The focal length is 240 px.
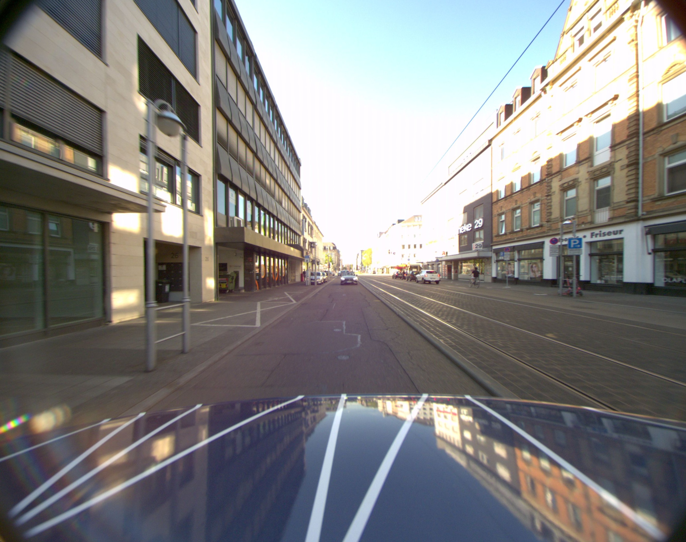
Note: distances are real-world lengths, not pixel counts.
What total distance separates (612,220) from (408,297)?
13728 millimetres

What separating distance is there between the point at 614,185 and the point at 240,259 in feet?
80.0

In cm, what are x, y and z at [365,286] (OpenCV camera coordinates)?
(189, 120, 2198)

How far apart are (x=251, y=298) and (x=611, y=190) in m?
23.0

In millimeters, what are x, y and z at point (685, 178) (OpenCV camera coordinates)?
(17027, -4734, 12008)

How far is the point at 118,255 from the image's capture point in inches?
275

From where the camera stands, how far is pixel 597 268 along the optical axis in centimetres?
1982

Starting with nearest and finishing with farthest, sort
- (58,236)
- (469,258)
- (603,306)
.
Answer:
(58,236) < (603,306) < (469,258)

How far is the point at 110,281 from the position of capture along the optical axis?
6745 millimetres

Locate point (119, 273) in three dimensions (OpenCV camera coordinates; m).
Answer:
(-6.54, 0.00, 7.00)

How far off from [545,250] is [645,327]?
16699 mm

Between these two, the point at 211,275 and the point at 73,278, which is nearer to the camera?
the point at 73,278

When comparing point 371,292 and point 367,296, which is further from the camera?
point 371,292

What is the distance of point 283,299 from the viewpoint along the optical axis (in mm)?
14033

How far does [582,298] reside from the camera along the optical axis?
13102 millimetres

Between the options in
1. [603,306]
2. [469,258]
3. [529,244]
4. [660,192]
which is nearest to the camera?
[603,306]

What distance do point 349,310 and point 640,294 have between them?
16562 millimetres

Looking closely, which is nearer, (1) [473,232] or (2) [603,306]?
(2) [603,306]

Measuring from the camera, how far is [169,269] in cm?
1147

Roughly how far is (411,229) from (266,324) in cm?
7506

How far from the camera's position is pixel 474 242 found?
28.5 metres

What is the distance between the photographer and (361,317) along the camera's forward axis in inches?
331

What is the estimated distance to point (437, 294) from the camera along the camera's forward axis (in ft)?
45.9
